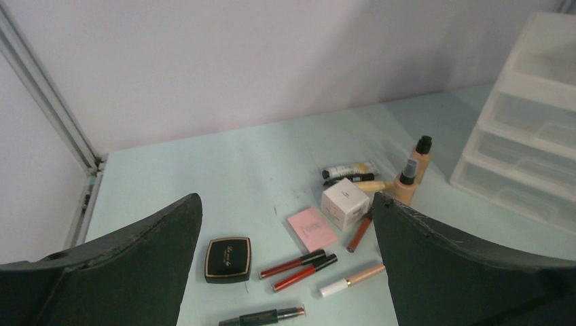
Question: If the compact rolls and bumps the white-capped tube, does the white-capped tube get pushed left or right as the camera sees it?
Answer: right

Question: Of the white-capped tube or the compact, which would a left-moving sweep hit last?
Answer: the compact

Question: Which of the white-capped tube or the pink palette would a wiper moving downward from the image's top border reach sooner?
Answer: the pink palette

